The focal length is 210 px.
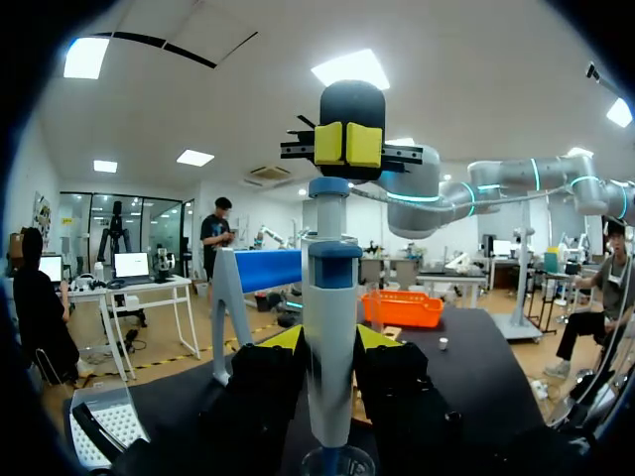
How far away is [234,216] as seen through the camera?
486.5 centimetres

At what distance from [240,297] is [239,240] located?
5.142 meters

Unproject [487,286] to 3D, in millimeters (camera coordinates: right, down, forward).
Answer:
(3739, 890, 3839)

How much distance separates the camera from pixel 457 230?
4.623m

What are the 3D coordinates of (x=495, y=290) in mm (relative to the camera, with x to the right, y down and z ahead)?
(3865, 968, 3653)

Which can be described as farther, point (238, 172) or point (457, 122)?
point (238, 172)

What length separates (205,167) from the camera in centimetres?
350.4

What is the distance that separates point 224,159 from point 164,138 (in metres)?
1.313

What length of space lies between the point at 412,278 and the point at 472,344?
11.548ft

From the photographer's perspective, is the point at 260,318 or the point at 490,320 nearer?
the point at 490,320

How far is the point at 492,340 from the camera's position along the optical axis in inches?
17.18

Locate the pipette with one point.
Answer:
[331, 297]

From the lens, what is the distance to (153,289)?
3.862 feet

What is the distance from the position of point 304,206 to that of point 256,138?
3900mm

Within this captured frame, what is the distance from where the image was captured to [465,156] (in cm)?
297.9

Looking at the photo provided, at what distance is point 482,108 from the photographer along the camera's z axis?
1569mm

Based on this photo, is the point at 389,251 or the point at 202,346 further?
the point at 389,251

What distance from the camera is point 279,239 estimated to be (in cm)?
310.2
